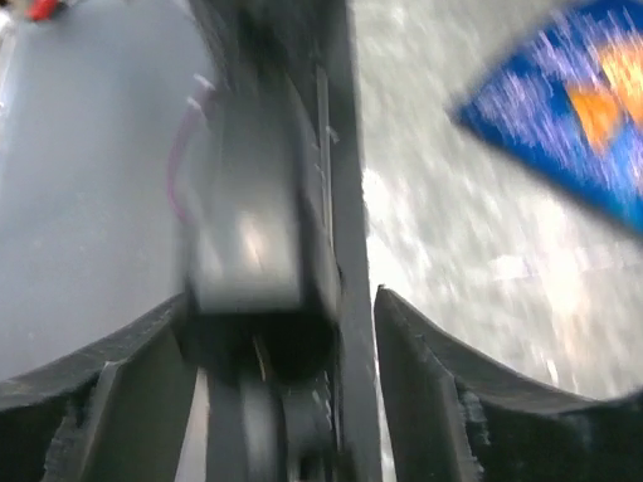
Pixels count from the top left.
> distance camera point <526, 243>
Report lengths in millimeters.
409 millimeters
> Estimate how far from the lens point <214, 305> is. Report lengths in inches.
3 inches
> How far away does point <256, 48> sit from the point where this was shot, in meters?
0.12 meters
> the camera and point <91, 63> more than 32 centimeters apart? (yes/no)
yes
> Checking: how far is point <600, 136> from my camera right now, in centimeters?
39 centimeters
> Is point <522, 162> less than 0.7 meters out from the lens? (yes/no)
yes
